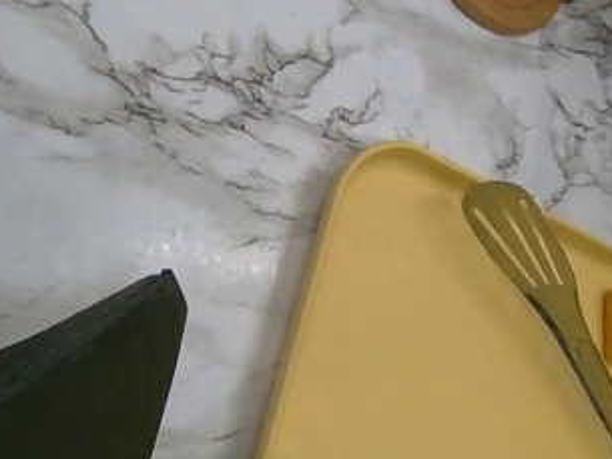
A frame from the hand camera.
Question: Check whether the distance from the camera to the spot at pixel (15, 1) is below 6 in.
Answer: no

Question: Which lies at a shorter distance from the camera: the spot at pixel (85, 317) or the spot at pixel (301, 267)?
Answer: the spot at pixel (85, 317)

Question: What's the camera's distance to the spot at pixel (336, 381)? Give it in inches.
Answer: approx. 11.8 in

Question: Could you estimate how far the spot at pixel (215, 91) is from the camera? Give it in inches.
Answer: approx. 11.6 in

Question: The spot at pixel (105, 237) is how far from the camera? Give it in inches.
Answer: approx. 10.6 in

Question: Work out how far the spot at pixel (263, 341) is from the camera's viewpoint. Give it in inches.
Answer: approx. 11.5 in

